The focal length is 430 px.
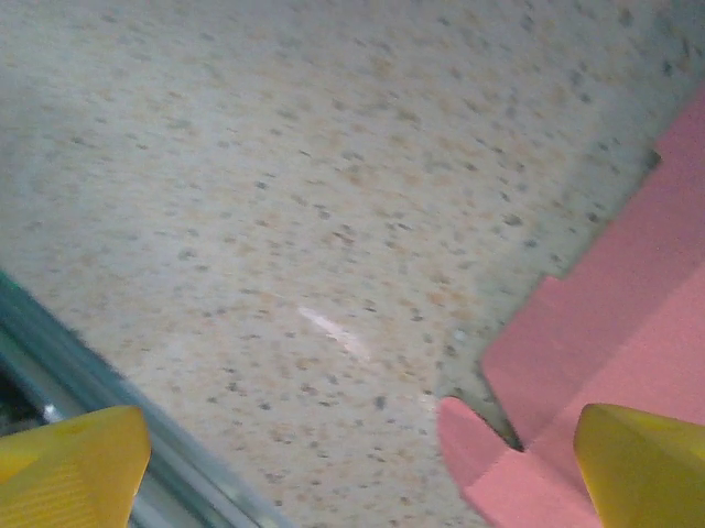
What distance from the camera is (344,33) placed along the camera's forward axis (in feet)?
0.477

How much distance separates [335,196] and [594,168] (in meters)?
0.079

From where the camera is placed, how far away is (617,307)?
0.378 feet

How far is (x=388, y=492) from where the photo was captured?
14.6 centimetres

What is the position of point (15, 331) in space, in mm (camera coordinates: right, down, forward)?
(-189, 35, 239)

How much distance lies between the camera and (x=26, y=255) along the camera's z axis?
22.7cm

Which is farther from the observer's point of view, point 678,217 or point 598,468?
point 678,217

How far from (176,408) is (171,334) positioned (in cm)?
3.2

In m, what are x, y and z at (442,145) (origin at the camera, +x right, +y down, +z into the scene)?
(0.027, -0.038, 0.133)

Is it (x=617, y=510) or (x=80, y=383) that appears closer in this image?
(x=617, y=510)

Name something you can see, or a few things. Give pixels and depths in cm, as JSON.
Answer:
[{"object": "paper box", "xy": [617, 352], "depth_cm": 11.6}]

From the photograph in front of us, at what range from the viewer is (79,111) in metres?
0.205

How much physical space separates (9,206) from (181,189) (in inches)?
5.00

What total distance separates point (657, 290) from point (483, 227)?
4.8 cm

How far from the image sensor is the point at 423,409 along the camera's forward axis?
139 mm

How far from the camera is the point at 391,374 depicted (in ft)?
0.470

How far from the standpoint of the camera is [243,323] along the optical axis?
16.8 cm
